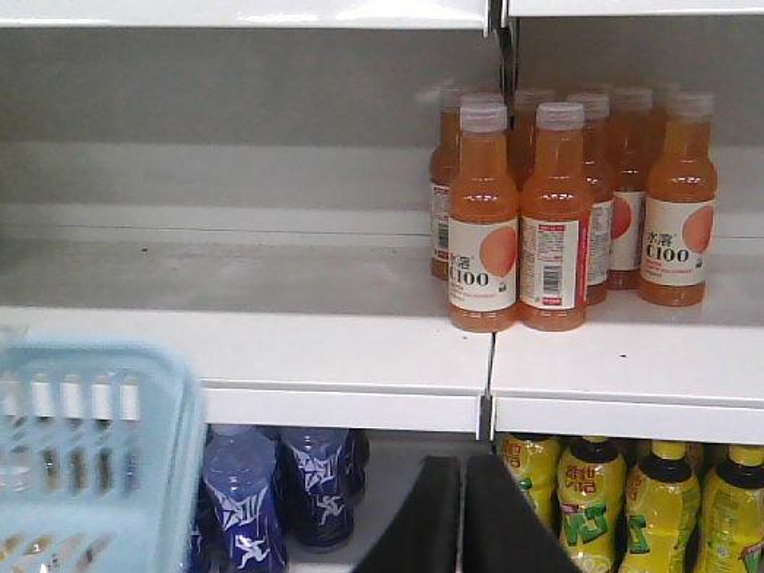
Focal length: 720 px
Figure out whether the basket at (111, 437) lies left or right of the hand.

left

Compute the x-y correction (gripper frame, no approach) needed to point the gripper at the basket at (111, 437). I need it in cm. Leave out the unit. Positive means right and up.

(-19.8, -13.8)

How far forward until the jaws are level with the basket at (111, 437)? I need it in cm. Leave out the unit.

26.7

